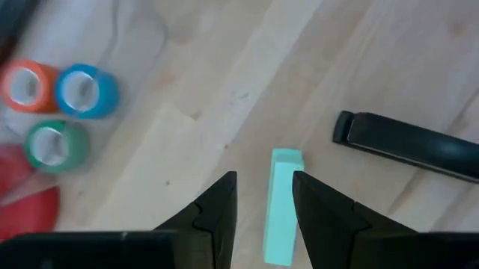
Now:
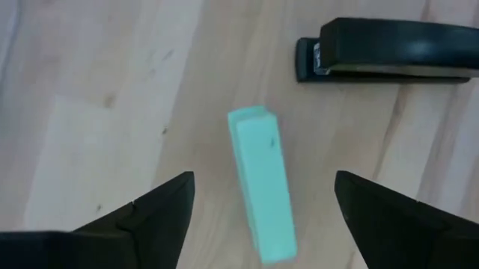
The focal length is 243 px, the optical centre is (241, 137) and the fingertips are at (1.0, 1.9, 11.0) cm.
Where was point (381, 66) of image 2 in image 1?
[387, 152]
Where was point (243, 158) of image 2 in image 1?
[273, 187]
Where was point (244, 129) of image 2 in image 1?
[279, 168]
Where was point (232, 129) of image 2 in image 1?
[272, 162]
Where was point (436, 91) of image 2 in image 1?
[451, 182]
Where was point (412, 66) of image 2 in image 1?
[407, 158]
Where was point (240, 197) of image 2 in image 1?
[264, 210]
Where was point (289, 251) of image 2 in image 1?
[286, 260]
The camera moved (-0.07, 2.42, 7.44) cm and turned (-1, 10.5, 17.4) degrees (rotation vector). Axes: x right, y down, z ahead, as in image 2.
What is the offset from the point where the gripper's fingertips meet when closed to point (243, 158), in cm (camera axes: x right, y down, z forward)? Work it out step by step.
Same point in image 1: (273, 187)
Lens distortion: small
Without the rotation = (273, 187) rotated by (1, -10.5, -17.4) degrees = (242, 177)
Parallax in y = 177 - 158 = 19 px
Pixels from centre = 177 - 137 = 40 px
Depth = (focal length × move down - pixels from centre × move ahead) / parallax = (243 × 2.42 - 40 × 7.44) / 19 = (588.06 - 297.6) / 19 = 290.46 / 19 = 15.3 cm
Right of the camera = (x - centre x) × depth / focal length = (243 - 241) × 15.3 / 243 = 0.1 cm
Down from the camera = (y - centre y) × depth / focal length = (158 - 137) × 15.3 / 243 = 1.3 cm
Offset = (right, down, depth) - fingertips = (0.1, 1.3, 15.3) - (1.0, 1.9, 11.0) = (-0.9, -0.6, 4.3) cm
Would closing now pinch that exact spot? no
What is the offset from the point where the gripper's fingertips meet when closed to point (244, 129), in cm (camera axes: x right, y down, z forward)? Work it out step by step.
Same point in image 1: (279, 168)
Lens distortion: small
Without the rotation = (279, 168) rotated by (1, -10.5, -17.4) degrees = (242, 157)
Parallax in y = 157 - 129 = 28 px
Pixels from centre = 157 - 137 = 20 px
Depth = (focal length × move down - pixels from centre × move ahead) / parallax = (243 × 2.42 - 20 × 7.44) / 28 = (588.06 - 148.8) / 28 = 439.26 / 28 = 15.7 cm
Right of the camera = (x - centre x) × depth / focal length = (244 - 241) × 15.7 / 243 = 0.2 cm
Down from the camera = (y - centre y) × depth / focal length = (129 - 137) × 15.7 / 243 = -0.5 cm
Offset = (right, down, depth) - fingertips = (0.2, -0.5, 15.7) - (1.0, 1.9, 11.0) = (-0.8, -2.4, 4.7) cm
Would closing now pinch that exact spot? no
